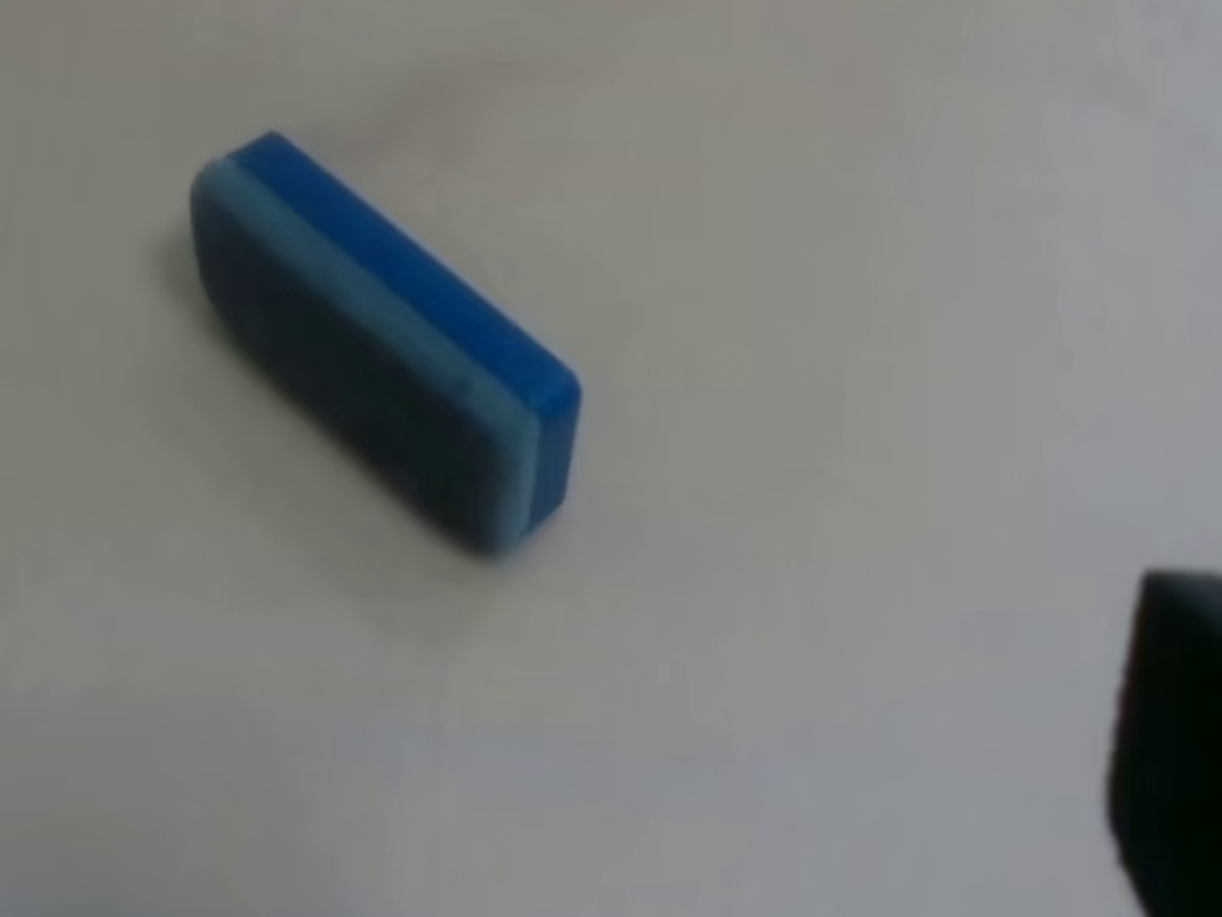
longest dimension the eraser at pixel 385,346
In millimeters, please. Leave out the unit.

113

